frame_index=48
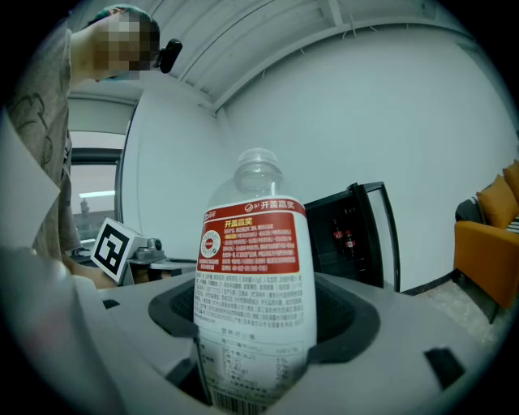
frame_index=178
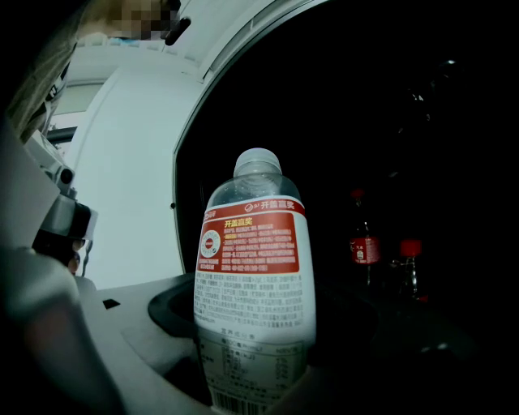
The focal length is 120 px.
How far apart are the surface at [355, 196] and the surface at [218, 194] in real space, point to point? 22.1 cm.
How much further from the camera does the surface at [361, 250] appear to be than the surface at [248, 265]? 9.8 cm.
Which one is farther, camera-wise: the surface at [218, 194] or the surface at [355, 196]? The surface at [355, 196].
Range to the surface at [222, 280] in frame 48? 6.7 cm.
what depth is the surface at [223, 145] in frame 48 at 139.7 cm.
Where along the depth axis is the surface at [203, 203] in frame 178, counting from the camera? 18.6 cm.
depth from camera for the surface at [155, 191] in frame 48 67.1 cm.
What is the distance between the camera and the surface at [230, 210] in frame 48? 8.4 cm.
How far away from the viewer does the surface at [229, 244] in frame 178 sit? 6.9 cm.
